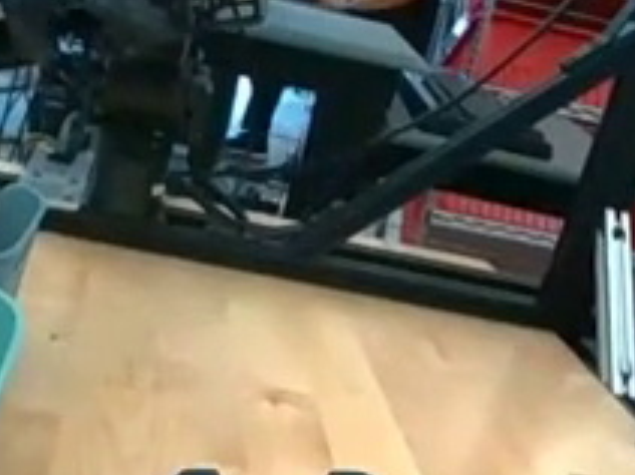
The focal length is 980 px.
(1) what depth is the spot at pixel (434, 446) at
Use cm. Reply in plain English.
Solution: Relative to the camera, the spot at pixel (434, 446) sits at a depth of 54.0 centimeters.
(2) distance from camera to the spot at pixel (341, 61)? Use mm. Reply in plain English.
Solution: The spot at pixel (341, 61) is at a depth of 1067 millimeters.
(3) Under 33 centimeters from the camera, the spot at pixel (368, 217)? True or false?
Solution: False
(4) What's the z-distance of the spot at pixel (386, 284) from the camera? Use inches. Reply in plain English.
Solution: From where the picture was taken, the spot at pixel (386, 284) is about 31.0 inches away.
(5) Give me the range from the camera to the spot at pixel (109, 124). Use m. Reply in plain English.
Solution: From where the picture was taken, the spot at pixel (109, 124) is about 0.715 meters away.
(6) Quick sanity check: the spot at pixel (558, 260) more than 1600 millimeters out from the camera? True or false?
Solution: False
